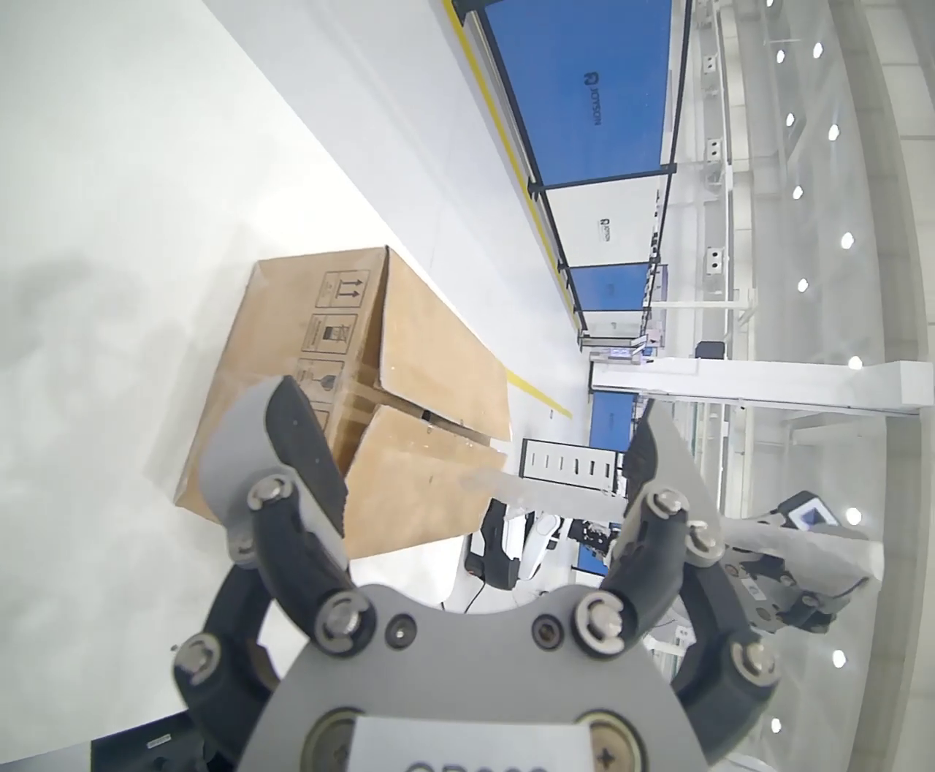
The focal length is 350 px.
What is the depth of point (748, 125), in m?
5.241
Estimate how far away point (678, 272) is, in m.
5.753
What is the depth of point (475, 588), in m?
2.542
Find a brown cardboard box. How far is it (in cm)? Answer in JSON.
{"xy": [407, 395], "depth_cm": 27.4}
